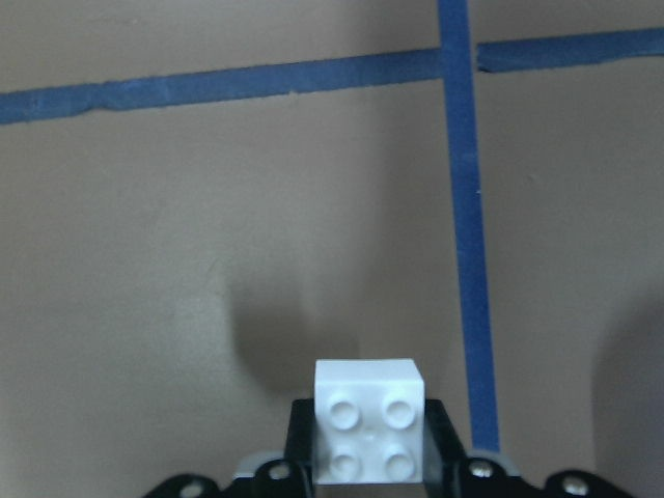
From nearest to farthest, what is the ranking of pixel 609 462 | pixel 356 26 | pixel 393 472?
pixel 393 472 → pixel 356 26 → pixel 609 462

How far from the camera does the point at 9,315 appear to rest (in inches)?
6.84

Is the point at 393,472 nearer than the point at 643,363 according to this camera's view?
Yes

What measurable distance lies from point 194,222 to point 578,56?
0.146 metres

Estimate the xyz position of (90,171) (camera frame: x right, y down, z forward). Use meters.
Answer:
(-0.085, -0.028, 0.168)

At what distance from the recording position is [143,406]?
179 millimetres

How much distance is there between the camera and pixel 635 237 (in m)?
0.174

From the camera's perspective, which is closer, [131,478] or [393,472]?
[393,472]

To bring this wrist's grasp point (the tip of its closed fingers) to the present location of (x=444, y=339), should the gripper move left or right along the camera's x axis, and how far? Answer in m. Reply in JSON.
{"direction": "right", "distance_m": 0.028}

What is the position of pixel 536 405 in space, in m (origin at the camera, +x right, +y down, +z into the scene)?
(0.076, 0.058, 0.180)

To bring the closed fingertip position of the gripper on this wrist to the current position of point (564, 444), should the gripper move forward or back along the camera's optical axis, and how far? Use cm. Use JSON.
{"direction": "forward", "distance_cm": 2.2}

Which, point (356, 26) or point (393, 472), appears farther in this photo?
point (356, 26)

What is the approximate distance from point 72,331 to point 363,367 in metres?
0.108

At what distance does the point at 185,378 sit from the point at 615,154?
175 millimetres

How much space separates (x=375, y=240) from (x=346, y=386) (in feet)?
0.178

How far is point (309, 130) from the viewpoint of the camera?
6.55 inches

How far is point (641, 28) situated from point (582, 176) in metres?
0.054

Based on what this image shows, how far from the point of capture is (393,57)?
0.164 m

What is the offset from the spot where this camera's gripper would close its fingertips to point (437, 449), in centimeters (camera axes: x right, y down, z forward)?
(1.5, -0.5, -3.3)

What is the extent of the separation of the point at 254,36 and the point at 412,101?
0.058 m

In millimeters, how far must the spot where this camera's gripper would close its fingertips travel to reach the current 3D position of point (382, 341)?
30

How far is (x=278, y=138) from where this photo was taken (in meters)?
0.167

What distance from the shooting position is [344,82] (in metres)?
0.165

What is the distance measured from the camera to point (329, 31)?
16.4 cm

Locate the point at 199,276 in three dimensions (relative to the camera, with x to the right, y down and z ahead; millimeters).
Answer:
(-49, 9, 174)

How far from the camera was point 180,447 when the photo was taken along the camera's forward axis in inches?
7.12

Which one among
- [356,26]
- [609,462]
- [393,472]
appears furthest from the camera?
[609,462]
